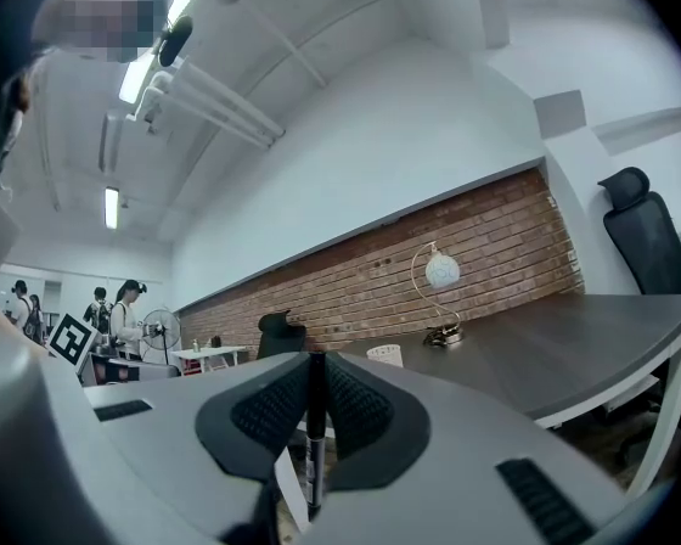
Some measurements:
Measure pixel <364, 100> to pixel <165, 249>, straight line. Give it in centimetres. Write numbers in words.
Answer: Four hundred eighty-six centimetres
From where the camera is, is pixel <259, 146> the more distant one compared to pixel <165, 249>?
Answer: Nope
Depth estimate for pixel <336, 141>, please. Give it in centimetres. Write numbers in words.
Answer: One hundred twenty-four centimetres
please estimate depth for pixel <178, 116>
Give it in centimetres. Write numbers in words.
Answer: One hundred twenty-two centimetres
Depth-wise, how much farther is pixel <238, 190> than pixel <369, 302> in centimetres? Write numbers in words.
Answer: Seventy-one centimetres
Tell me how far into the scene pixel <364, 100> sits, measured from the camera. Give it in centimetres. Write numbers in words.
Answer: One hundred fourteen centimetres
